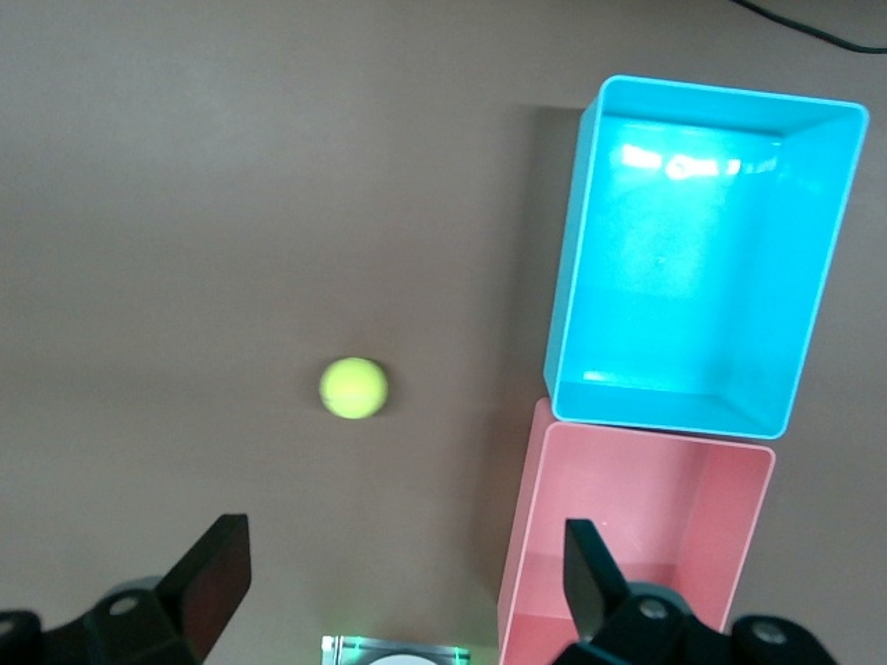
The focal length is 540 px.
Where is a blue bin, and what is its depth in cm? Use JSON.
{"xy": [710, 193], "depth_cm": 58.2}
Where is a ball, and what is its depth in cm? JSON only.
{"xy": [352, 381], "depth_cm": 58.4}
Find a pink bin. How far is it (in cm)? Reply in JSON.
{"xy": [672, 499], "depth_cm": 66.2}
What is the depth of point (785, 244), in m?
0.558
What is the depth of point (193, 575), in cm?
11.7
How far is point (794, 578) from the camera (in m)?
0.694
